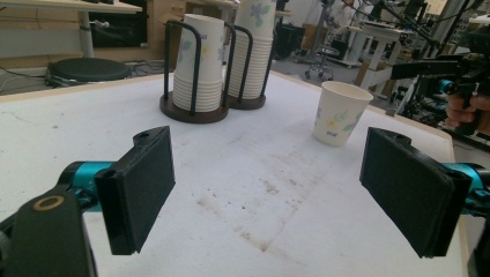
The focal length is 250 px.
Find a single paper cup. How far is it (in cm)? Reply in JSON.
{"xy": [340, 113], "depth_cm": 34.5}
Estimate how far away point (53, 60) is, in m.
1.868
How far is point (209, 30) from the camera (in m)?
0.321
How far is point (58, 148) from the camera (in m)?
0.260
